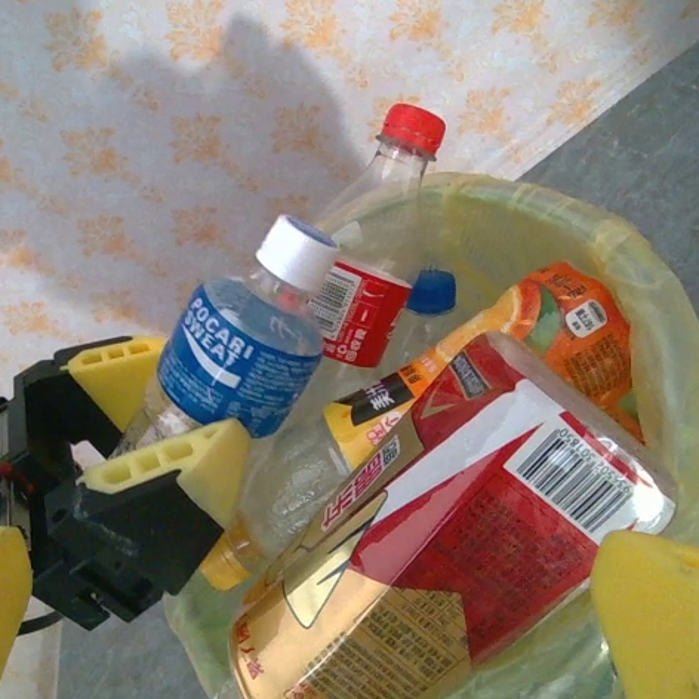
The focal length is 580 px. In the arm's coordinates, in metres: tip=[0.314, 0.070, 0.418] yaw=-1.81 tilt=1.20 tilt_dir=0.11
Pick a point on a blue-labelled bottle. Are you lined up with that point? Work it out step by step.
Blue-labelled bottle: at (242, 351)
Going straight down, the gripper lands at: (584, 634)
Error right in the image ≈ -0.076 m
Error up in the image ≈ 0.097 m
Image right, in the arm's axes = (cos(yaw), sin(yaw)) = (cos(-1.81), sin(-1.81)) = (-0.237, -0.972)
Image up, in the arm's axes = (-sin(yaw), cos(yaw)) = (0.972, -0.237)
Move = error right × image right + error up × image up = -0.076 × (-0.237, -0.972) + 0.097 × (0.972, -0.237) = (0.112, 0.051) m
Goal = tip + move = (0.314, 0.070) + (0.112, 0.051) = (0.426, 0.121) m
Length of the move = √(0.112² + 0.051²) = 0.123 m
Lined up (within 0.02 m)? 0.123 ≥ 0.02, so no
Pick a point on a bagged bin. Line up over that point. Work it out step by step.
Bagged bin: at (505, 228)
Going straight down, the gripper lands at: (584, 634)
Error right in the image ≈ 0.005 m (measured parallel to the ground, though from here the point appears left of the landing spot)
Error up in the image ≈ 0.175 m
Image right, in the arm's axes = (cos(yaw), sin(yaw)) = (cos(-1.81), sin(-1.81)) = (-0.237, -0.972)
Image up, in the arm's axes = (-sin(yaw), cos(yaw)) = (0.972, -0.237)
Move = error right × image right + error up × image up = 0.005 × (-0.237, -0.972) + 0.175 × (0.972, -0.237) = (0.169, -0.046) m
Goal = tip + move = (0.314, 0.070) + (0.169, -0.046) = (0.483, 0.024) m
Length of the move = √(0.169² + (-0.046)²) = 0.175 m
Lined up before the move (within 0.02 m)? 0.175 ≥ 0.02, so no
